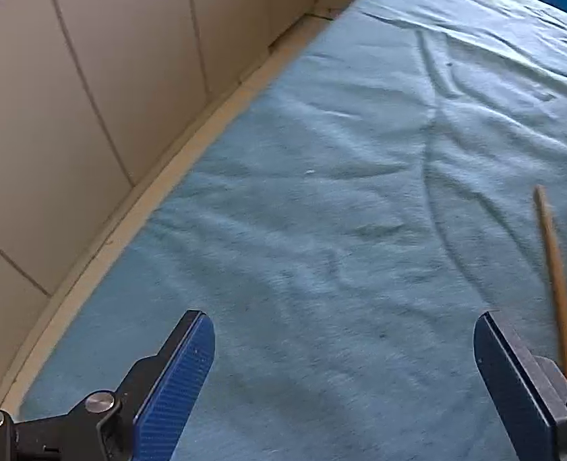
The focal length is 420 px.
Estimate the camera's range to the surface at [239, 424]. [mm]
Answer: Approximately 206 mm
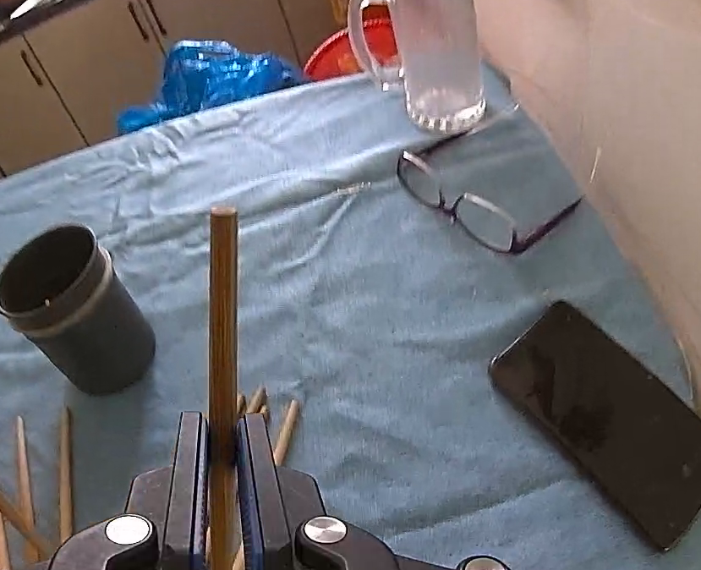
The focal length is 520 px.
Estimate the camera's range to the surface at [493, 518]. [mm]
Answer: Approximately 254 mm
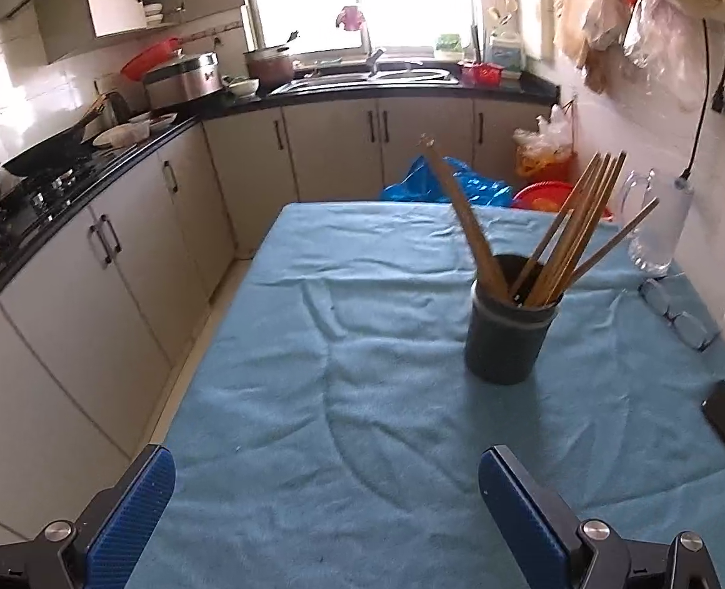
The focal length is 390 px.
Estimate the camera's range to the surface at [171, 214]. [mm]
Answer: Approximately 1243 mm
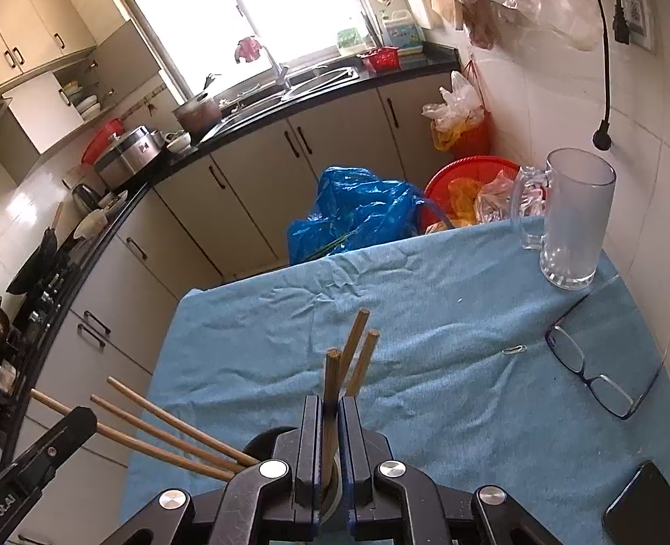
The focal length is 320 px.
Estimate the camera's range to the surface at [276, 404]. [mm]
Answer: Approximately 346 mm
